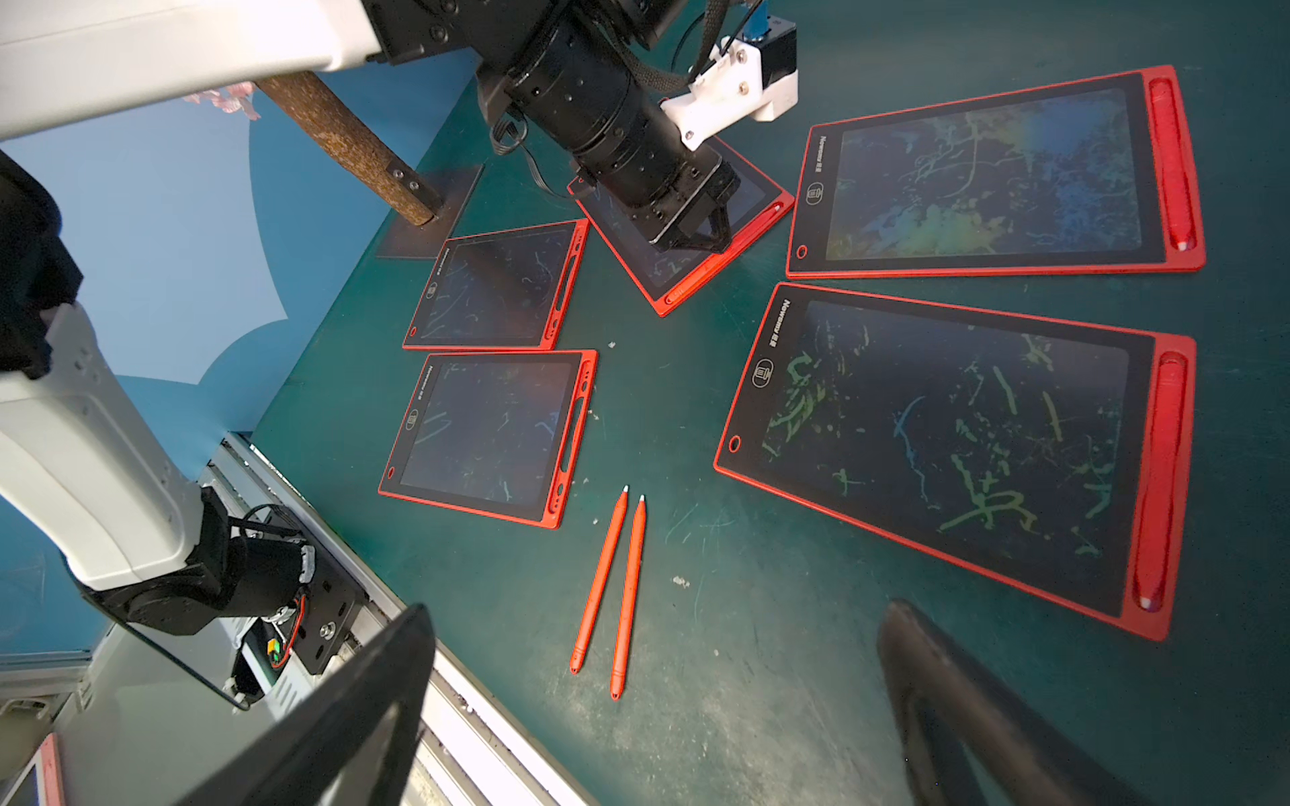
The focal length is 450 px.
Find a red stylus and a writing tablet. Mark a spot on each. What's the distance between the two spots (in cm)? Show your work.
Red stylus: at (1171, 379), depth: about 23.4 cm
Writing tablet: at (987, 434), depth: about 25.9 cm
Gap in the image plane: about 8.3 cm
Depth gap = 25.9 - 23.4 = 2.5 cm
Straight-line distance = sqrt(gap in the image plane^2 + depth gap^2) = sqrt(8.3^2 + 2.5^2) = 8.7 cm
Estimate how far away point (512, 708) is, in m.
0.317
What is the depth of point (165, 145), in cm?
51.3
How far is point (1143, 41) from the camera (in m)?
0.306
